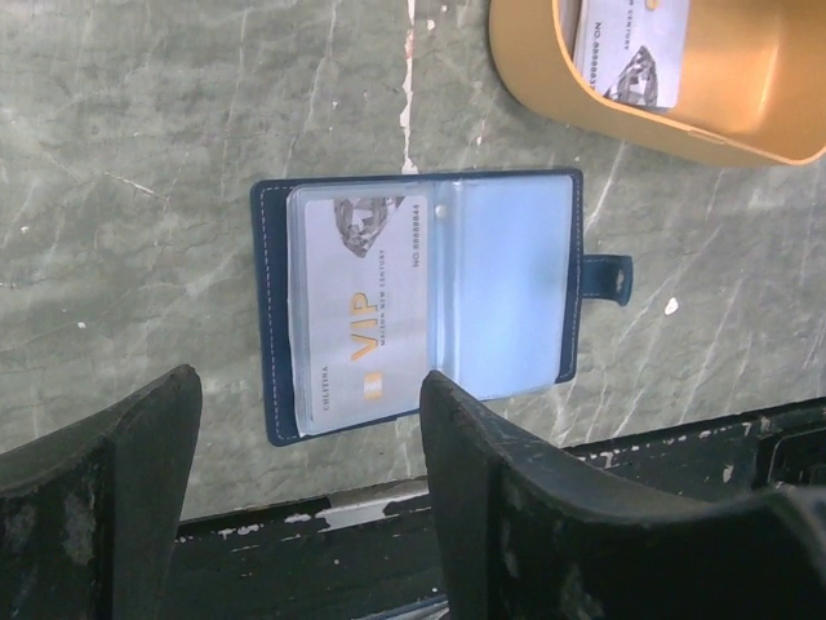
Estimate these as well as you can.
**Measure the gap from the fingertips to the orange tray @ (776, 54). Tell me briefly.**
31.5 cm.

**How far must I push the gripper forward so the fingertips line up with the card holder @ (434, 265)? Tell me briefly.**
Approx. 8.0 cm.

